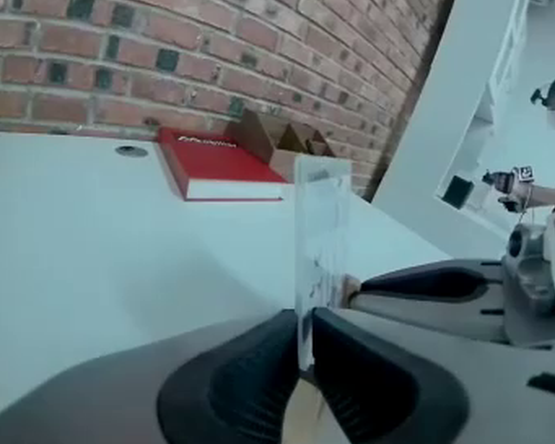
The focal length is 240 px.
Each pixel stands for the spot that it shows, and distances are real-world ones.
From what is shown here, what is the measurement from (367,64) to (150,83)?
2.175 feet

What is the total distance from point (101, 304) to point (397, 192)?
3.555 feet

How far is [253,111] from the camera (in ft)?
1.605

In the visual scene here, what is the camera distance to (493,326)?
0.310ft

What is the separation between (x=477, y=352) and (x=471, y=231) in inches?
39.85

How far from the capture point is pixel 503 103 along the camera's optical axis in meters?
1.037

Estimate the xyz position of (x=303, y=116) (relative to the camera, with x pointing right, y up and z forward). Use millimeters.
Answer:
(72, 306, 665)

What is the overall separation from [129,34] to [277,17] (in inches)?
12.65

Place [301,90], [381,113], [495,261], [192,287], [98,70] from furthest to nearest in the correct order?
1. [381,113]
2. [301,90]
3. [98,70]
4. [192,287]
5. [495,261]

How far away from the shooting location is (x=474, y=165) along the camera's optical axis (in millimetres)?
1292

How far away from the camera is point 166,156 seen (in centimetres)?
40.4

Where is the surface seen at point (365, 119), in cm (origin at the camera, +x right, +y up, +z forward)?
(32.9, 38.7, 83.7)

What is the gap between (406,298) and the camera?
0.459 ft

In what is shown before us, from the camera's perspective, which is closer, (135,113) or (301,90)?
(135,113)

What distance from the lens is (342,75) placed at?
65.6 centimetres

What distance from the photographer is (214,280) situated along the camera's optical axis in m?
0.222

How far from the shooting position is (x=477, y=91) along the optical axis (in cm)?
67.7

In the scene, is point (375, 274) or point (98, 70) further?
point (98, 70)

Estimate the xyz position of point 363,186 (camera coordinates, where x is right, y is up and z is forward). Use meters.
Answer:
(0.405, 0.166, 1.098)

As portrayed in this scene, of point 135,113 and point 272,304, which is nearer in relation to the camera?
point 272,304

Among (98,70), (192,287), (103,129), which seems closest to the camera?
(192,287)

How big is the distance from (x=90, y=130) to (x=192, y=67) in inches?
9.24

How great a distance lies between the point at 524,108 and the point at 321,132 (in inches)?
60.05
